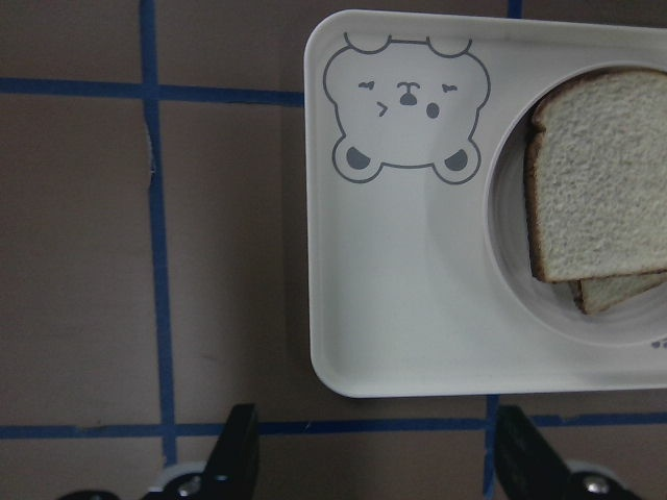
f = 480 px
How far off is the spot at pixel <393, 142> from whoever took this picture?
345 mm
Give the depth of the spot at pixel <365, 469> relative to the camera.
369 mm
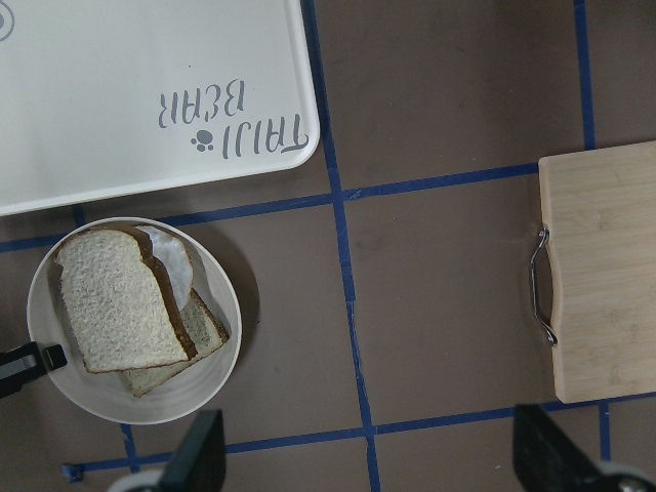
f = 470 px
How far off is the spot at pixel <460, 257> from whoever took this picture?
453 mm
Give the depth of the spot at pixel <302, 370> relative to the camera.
472 mm
